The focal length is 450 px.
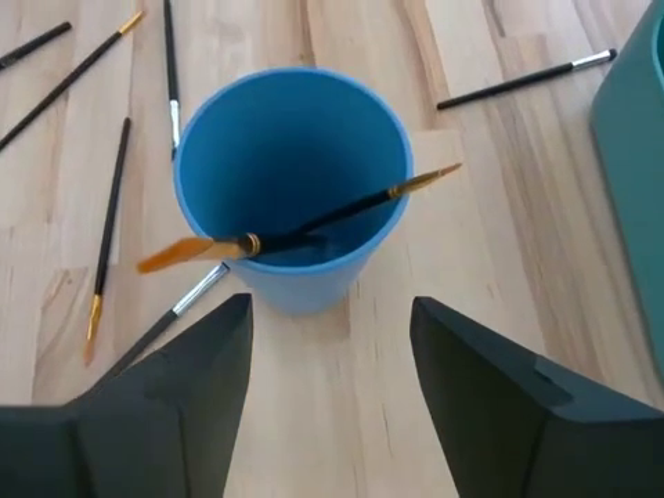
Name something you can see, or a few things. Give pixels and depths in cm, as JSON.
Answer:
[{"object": "cup", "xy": [291, 180], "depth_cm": 22.7}]

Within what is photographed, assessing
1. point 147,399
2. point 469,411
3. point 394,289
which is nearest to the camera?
point 147,399

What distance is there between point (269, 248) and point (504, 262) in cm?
17.3

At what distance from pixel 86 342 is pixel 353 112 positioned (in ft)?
0.656

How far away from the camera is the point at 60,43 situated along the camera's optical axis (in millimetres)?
333

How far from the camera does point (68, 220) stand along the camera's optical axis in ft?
0.919

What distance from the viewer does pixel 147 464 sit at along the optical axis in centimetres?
4.6

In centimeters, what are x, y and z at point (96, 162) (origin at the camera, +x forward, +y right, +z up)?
(29.6, -16.3, 6.0)

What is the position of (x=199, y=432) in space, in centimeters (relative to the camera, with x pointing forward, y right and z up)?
(6.4, -2.0, -2.7)

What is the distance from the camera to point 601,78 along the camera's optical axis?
33.7cm

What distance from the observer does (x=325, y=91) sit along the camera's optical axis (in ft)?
0.590

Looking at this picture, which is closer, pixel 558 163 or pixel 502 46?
pixel 558 163

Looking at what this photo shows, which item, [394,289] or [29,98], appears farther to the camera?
[29,98]

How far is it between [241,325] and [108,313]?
0.677 feet

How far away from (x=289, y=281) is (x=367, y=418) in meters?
0.126

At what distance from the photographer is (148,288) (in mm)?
266

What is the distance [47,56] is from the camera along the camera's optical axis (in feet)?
1.077

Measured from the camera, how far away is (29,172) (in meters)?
0.292
